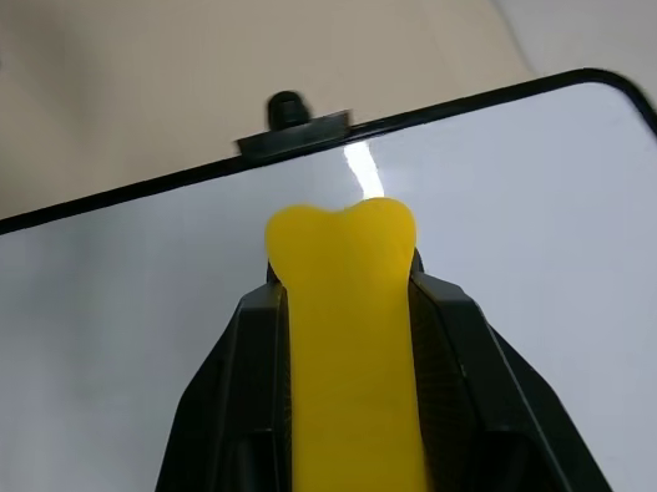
> Please report the distance between the lens and pixel column 76, row 265. Reply in plain English.
Estimated at 122 millimeters.
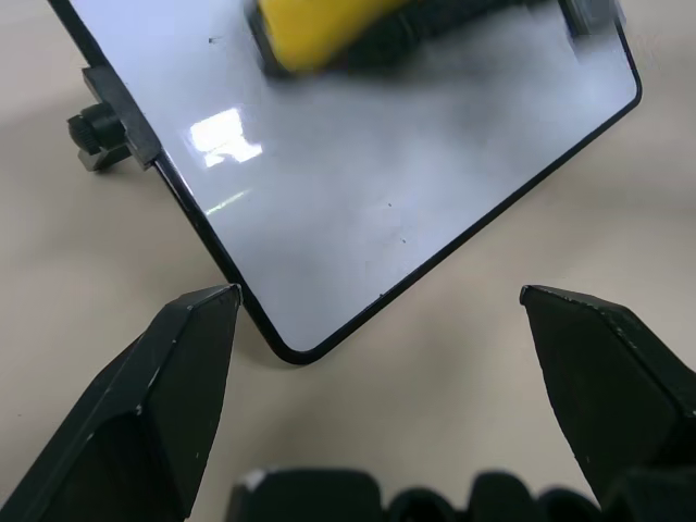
> Please report the distance between the lens and pixel column 370, row 195. Reply in plain English.
Estimated at 172 millimeters.
